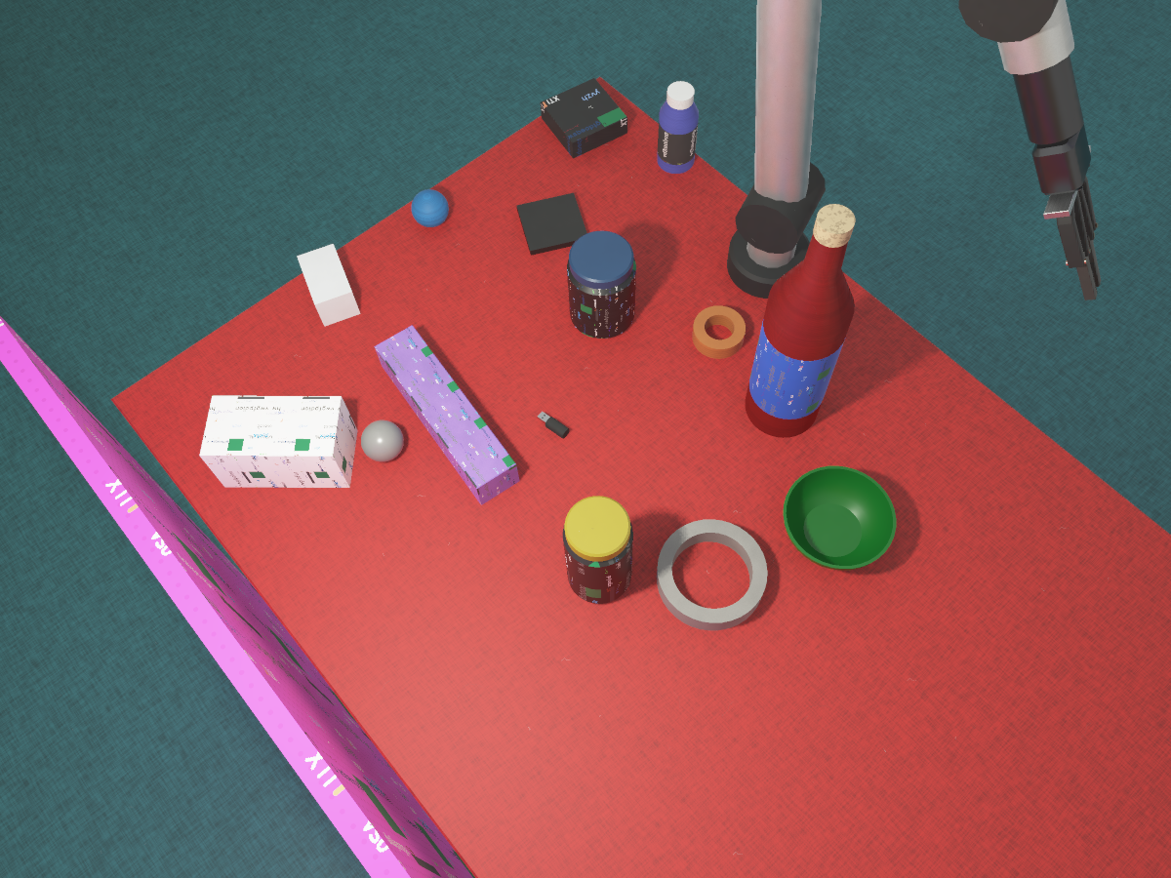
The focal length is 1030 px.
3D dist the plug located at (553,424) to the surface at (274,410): 27.7 cm.
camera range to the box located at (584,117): 123.4 cm.
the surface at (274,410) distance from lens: 100.6 cm.
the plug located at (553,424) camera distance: 106.1 cm.
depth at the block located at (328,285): 111.3 cm.
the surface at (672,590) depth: 96.3 cm.
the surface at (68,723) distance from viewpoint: 155.1 cm.
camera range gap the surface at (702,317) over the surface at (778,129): 16.4 cm.
